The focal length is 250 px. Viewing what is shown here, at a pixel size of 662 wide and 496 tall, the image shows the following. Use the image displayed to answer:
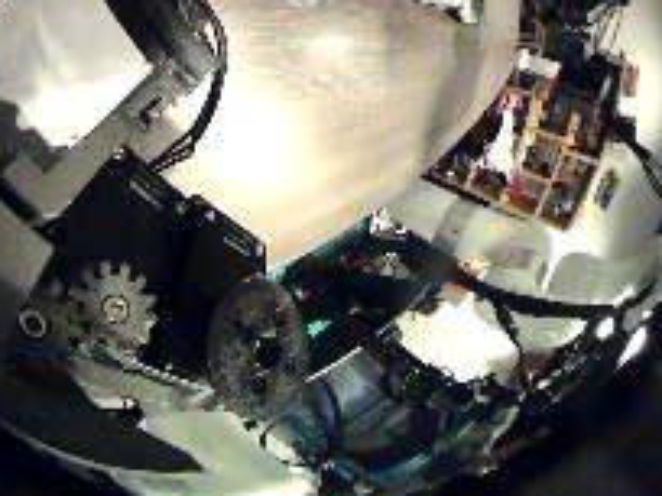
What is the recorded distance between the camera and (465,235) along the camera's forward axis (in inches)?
15.85

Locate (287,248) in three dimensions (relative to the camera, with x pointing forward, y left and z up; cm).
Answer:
(23.6, 3.8, -0.1)

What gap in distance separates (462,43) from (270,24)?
0.975 ft

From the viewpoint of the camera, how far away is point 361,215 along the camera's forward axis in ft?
0.946

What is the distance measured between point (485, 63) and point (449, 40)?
0.200m

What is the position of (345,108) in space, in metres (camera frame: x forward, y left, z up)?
(0.166, -0.014, 0.099)

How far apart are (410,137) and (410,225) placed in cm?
22.1

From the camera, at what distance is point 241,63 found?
0.309 ft

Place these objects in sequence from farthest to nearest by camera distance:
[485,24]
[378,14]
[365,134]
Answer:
[485,24] → [365,134] → [378,14]

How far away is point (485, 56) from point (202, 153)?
0.481 metres

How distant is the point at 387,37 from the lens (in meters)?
0.146

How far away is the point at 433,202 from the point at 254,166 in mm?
357

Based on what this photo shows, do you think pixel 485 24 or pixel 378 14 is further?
pixel 485 24

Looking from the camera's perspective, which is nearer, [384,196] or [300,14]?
[300,14]

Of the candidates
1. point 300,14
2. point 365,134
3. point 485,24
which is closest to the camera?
point 300,14

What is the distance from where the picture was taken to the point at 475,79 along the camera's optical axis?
32.8 cm

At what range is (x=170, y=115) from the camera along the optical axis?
0.093 metres

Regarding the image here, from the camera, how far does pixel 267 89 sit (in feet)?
0.377

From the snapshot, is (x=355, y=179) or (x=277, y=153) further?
(x=355, y=179)

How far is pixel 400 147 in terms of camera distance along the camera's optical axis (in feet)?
0.847

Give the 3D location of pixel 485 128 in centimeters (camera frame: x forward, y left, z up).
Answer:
(141.7, -104.4, 61.4)

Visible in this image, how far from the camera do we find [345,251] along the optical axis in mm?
529

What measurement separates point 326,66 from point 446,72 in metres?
0.206
